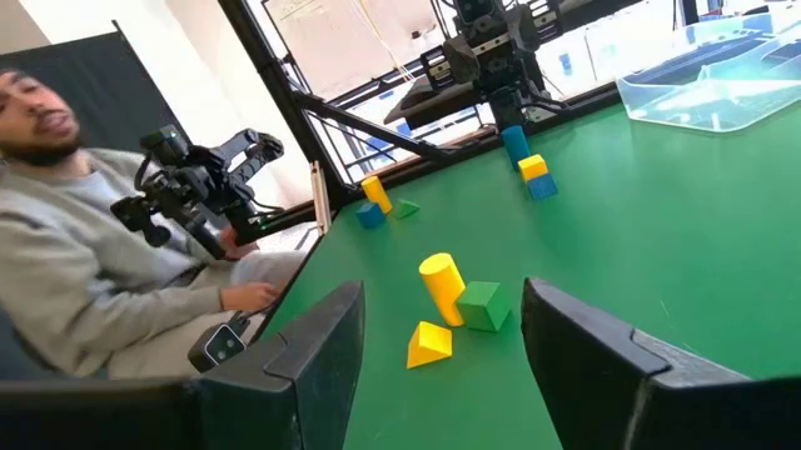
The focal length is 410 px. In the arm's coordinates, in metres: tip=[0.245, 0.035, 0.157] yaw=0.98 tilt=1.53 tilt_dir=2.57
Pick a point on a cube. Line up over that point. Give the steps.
Cube: pixel (482, 304)
Where the gripper would land: below the image
Gap right in the image: about -0.007 m
Gap up in the image: about 0.181 m
Image right, in the arm's axes = (cos(yaw), sin(yaw)) = (cos(0.98), sin(0.98)) = (0.557, 0.830)
Image up, in the arm's axes = (-sin(yaw), cos(yaw)) = (-0.830, 0.557)
Move = gap right * image right + gap up * image up = -0.007 * (0.557, 0.830) + 0.181 * (-0.830, 0.557) = (-0.154, 0.095) m
New position = tip + move = (0.245, 0.035) + (-0.154, 0.095) = (0.091, 0.130) m
Distance to move = sqrt((-0.154)^2 + 0.095^2) = 0.181 m
Lined up before moving (within 0.02 m)? 0.181 >= 0.02, so no
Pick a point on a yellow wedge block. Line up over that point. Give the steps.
Yellow wedge block: pixel (432, 338)
Where the gripper would land: below the image
Gap right in the image: about -0.057 m
Gap up in the image: about 0.181 m
Image right, in the arm's axes = (cos(yaw), sin(yaw)) = (cos(0.98), sin(0.98)) = (0.557, 0.830)
Image up, in the arm's axes = (-sin(yaw), cos(yaw)) = (-0.830, 0.557)
Move = gap right * image right + gap up * image up = -0.057 * (0.557, 0.830) + 0.181 * (-0.830, 0.557) = (-0.182, 0.054) m
New position = tip + move = (0.245, 0.035) + (-0.182, 0.054) = (0.063, 0.089) m
Distance to move = sqrt((-0.182)^2 + 0.054^2) = 0.190 m
Lined up before moving (within 0.02 m)? 0.190 >= 0.02, so no
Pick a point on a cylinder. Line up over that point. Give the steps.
Cylinder: pixel (441, 275)
Where the gripper would land: below the image
Gap right in the image: about -0.031 m
Gap up in the image: about 0.203 m
Image right, in the arm's axes = (cos(yaw), sin(yaw)) = (cos(0.98), sin(0.98)) = (0.557, 0.830)
Image up, in the arm's axes = (-sin(yaw), cos(yaw)) = (-0.830, 0.557)
Move = gap right * image right + gap up * image up = -0.031 * (0.557, 0.830) + 0.203 * (-0.830, 0.557) = (-0.186, 0.087) m
New position = tip + move = (0.245, 0.035) + (-0.186, 0.087) = (0.059, 0.122) m
Distance to move = sqrt((-0.186)^2 + 0.087^2) = 0.205 m
Lined up before moving (within 0.02 m)? 0.205 >= 0.02, so no
